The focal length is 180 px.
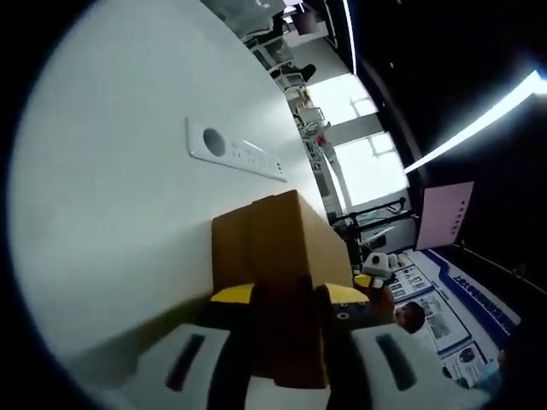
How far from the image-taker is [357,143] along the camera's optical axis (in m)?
4.25

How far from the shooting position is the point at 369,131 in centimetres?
410.6

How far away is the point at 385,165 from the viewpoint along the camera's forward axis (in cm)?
410.2

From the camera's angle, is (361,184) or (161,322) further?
(361,184)

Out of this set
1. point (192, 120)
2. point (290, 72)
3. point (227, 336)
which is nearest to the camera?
point (227, 336)

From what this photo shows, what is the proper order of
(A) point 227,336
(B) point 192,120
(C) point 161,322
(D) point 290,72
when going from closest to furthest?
(A) point 227,336 → (C) point 161,322 → (B) point 192,120 → (D) point 290,72

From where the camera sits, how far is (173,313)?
13.5cm

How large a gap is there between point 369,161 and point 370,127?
942mm

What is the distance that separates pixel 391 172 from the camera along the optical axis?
13.355ft

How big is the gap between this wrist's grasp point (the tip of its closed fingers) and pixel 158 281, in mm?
125

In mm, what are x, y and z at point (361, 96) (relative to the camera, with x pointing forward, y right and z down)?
(3975, 2183, -3147)

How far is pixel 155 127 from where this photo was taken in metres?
0.17

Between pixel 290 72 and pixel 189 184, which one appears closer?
pixel 189 184

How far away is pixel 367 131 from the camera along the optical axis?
13.508ft

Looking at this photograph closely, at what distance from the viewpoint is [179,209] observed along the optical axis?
0.19 metres

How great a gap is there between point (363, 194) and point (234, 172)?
4563mm

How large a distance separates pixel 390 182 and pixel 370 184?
0.57 meters

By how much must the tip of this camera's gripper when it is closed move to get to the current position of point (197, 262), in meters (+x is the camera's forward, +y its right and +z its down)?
(0.067, -0.100, 0.015)

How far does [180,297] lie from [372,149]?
4986 mm

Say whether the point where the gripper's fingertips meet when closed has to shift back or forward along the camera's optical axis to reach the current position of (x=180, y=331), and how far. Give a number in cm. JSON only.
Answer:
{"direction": "back", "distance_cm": 6.9}

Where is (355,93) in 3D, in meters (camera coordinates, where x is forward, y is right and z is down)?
(4.017, 2.027, -3.236)

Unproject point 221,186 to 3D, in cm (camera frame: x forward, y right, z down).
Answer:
(28.1, -10.0, -3.6)

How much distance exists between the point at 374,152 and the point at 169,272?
498.6 centimetres

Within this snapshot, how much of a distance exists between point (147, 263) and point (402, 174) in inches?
203.79

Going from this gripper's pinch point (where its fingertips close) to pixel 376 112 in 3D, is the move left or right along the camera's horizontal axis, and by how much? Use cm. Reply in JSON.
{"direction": "right", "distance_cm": 256.7}

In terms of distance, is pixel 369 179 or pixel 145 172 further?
pixel 369 179

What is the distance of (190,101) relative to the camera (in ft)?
0.81
